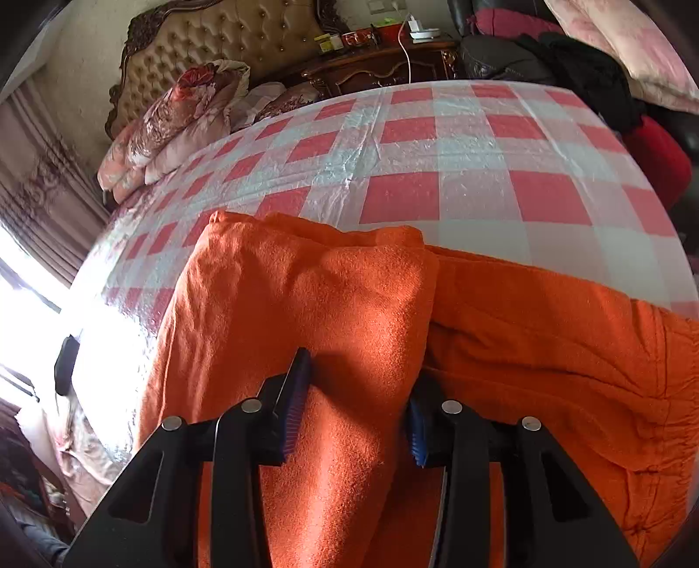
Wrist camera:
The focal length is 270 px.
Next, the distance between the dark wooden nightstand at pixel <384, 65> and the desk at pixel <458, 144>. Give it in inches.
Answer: 31.5 inches
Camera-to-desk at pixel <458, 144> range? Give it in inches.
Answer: 7.9 inches
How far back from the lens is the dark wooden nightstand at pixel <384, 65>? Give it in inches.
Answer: 26.8 inches
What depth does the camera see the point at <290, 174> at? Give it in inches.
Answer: 10.3 inches
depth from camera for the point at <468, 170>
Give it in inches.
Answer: 7.1 inches
